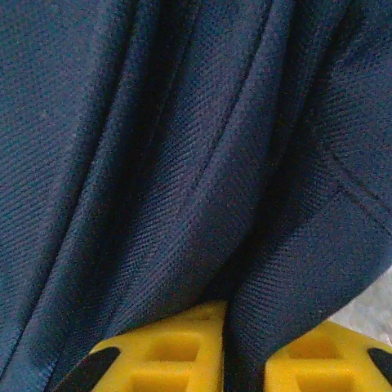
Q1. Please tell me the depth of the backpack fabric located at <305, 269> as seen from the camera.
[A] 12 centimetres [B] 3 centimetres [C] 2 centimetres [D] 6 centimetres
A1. D

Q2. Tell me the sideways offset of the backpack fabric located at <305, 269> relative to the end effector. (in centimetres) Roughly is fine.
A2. right 1 centimetre

